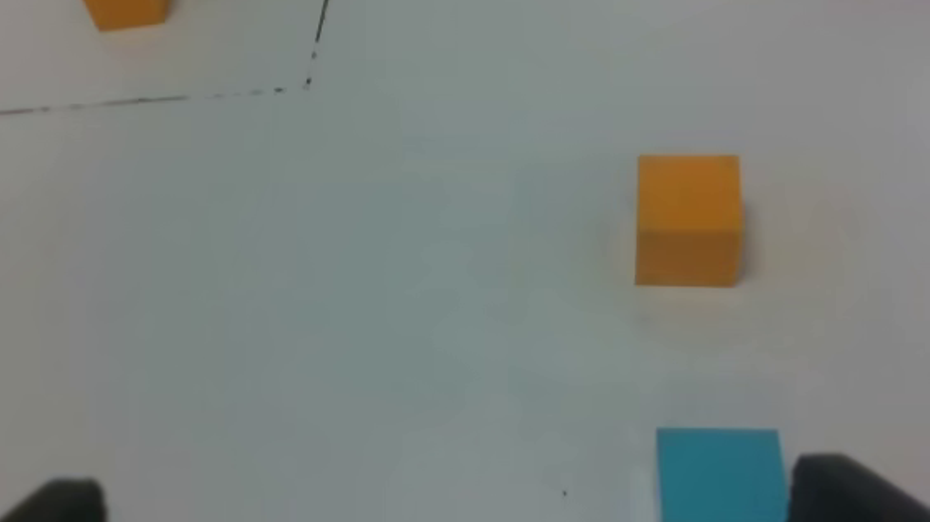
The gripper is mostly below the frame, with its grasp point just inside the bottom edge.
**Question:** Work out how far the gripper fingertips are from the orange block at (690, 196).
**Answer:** 0.288 meters

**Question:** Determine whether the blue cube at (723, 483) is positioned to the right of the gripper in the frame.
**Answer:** yes

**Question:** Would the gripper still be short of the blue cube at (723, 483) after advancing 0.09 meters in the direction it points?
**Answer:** yes

